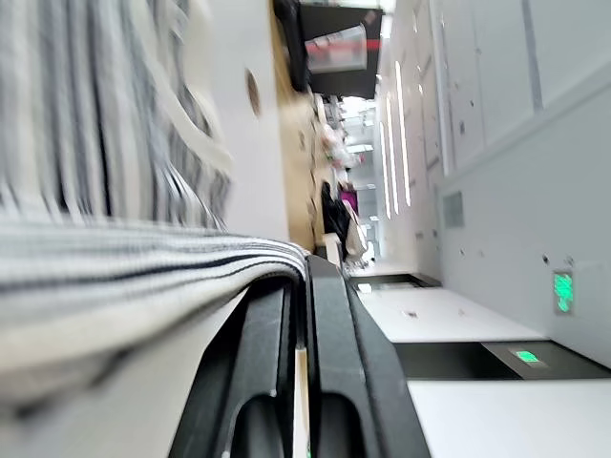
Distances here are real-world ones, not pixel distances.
Please determine how far apart the point at [68, 46] and the point at [14, 301] are.
Answer: Around 0.090m.
What's the depth of the point at [145, 180] in this frame?
Answer: Maybe 0.136m.
Which is nearer to us in this shot, the point at [600, 53] or the point at [115, 435]?
Answer: It's the point at [115, 435].
